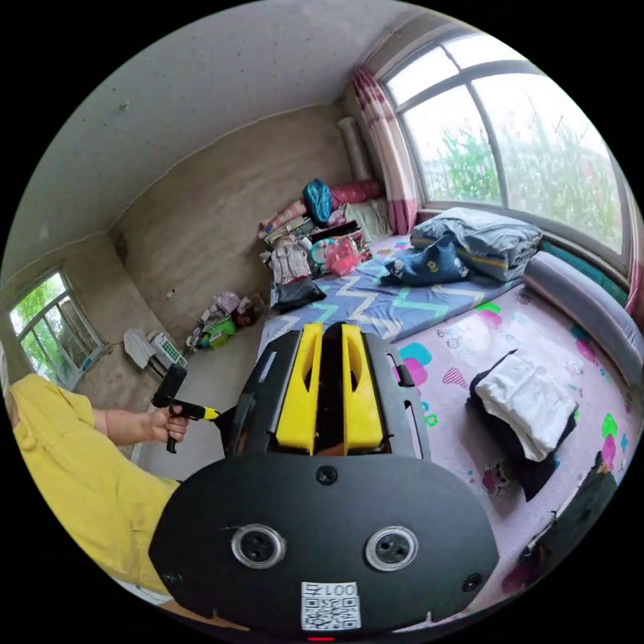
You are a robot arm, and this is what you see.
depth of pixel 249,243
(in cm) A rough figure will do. Depth: 257 cm.
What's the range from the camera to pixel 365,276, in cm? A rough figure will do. 130 cm from the camera.
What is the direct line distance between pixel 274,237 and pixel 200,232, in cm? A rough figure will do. roughly 138 cm
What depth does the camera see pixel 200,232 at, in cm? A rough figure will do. Around 235 cm.
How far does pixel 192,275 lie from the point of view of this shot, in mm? That's 2671 mm.
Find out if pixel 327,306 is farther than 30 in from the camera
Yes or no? yes
